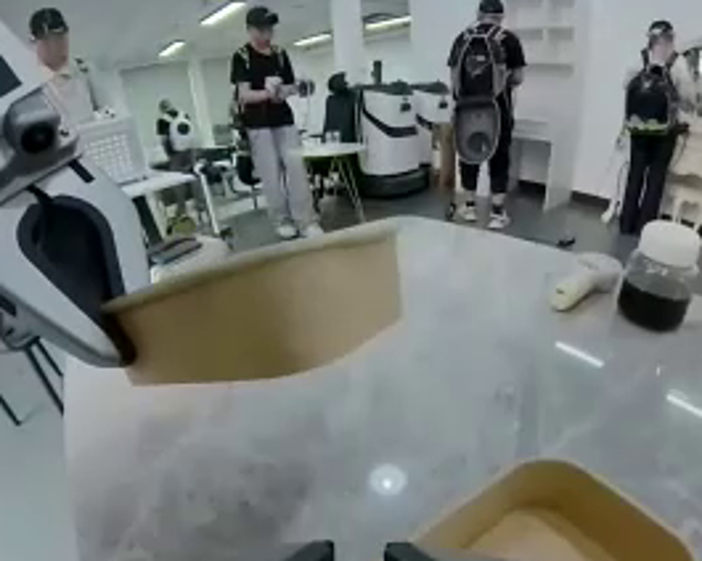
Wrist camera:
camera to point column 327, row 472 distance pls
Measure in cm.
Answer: 25.2 cm
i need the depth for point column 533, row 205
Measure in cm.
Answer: 369.1 cm
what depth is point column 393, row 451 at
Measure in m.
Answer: 0.265 m
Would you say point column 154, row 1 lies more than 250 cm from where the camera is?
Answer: yes
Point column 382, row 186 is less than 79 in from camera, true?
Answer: no
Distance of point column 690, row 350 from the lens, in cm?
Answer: 33.8 cm
